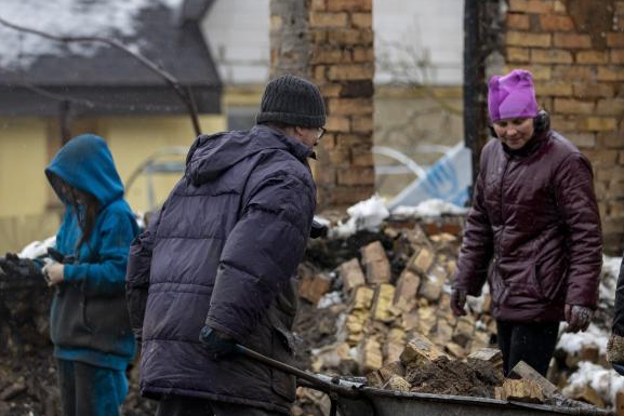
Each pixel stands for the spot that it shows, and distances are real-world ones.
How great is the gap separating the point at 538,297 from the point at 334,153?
306cm

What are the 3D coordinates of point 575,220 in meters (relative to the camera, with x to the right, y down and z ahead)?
(1.18, 0.06, 5.64)

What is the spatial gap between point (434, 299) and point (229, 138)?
349 centimetres

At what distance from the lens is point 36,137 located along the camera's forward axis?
19245 millimetres

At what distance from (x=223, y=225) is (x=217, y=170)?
0.69ft

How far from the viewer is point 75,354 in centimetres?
588

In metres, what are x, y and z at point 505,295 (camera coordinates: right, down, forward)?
(0.88, 0.40, 5.76)

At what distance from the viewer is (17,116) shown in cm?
1858

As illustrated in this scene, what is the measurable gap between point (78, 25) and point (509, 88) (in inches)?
595

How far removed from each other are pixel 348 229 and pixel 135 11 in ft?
43.0

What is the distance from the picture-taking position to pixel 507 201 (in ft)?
19.1

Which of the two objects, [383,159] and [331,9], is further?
[383,159]

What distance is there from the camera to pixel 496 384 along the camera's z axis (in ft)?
15.9

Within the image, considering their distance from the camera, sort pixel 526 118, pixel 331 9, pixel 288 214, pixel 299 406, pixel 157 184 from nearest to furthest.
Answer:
pixel 288 214, pixel 526 118, pixel 299 406, pixel 331 9, pixel 157 184

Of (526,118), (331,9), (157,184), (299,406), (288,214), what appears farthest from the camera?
(157,184)

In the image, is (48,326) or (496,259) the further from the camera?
(48,326)

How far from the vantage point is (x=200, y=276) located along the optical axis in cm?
442

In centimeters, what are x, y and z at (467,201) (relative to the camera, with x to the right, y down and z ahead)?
(111, -5, 902)

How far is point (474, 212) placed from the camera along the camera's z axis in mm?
6127

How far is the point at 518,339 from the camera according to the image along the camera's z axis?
5740 millimetres

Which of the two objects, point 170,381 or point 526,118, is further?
point 526,118

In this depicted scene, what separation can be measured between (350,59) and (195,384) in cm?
441

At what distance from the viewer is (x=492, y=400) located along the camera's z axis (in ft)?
15.0
